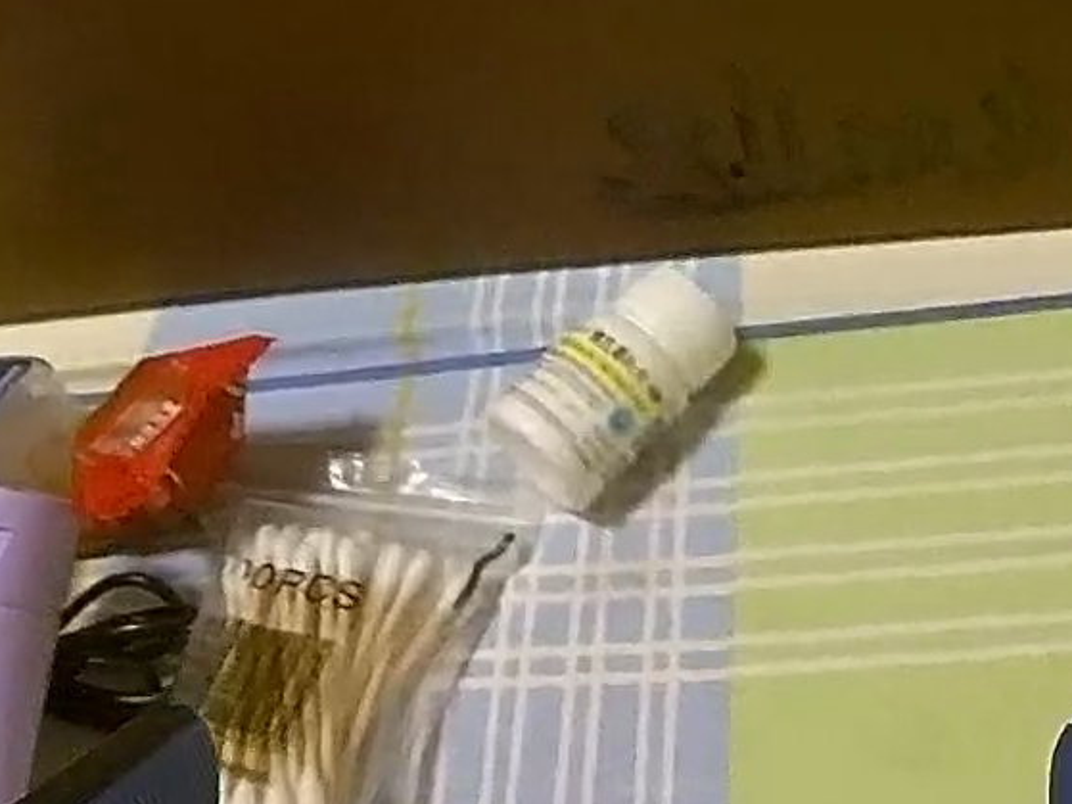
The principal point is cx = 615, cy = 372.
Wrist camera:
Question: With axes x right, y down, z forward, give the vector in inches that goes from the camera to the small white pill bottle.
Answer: (-0.2, 0.0, 10.9)

